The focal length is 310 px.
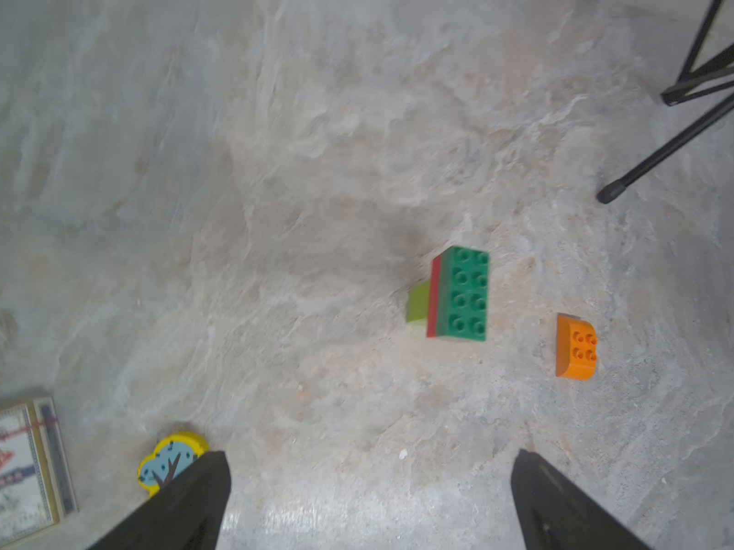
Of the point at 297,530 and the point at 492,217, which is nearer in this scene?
the point at 297,530

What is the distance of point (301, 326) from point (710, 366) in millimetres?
484

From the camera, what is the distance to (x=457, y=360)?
11.81 inches

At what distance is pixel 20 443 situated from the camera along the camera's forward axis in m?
0.213

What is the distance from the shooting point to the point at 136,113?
28.3 cm

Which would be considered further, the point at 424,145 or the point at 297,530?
the point at 424,145

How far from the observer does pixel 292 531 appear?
9.71 inches

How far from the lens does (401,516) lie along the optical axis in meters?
0.264

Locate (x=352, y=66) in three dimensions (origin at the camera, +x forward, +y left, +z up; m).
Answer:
(0.335, 0.015, 0.206)

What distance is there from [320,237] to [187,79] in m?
0.184

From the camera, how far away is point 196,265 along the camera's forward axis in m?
0.276

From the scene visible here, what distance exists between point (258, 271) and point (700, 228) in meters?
0.545

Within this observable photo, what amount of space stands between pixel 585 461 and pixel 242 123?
46.7 centimetres

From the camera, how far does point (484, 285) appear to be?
8.53 inches

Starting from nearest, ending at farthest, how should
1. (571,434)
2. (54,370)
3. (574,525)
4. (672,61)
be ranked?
1. (574,525)
2. (54,370)
3. (571,434)
4. (672,61)

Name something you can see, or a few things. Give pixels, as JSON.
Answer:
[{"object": "small printed box", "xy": [6, 472]}]

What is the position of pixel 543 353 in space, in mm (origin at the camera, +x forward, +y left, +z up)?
(320, -188, -79)

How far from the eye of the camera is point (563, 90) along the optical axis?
1.274ft
